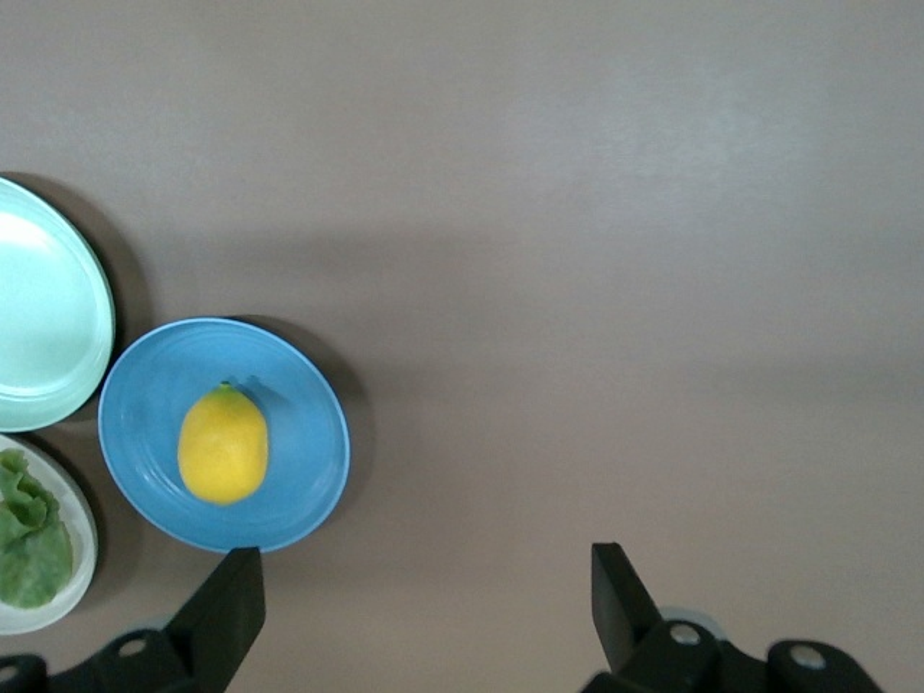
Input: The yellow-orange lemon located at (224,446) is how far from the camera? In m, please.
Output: 0.391 metres
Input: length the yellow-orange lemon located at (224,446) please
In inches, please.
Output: 3.5 inches
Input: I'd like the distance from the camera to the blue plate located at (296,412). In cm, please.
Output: 43.3 centimetres
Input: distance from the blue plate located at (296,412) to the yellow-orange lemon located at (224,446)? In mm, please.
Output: 60 millimetres
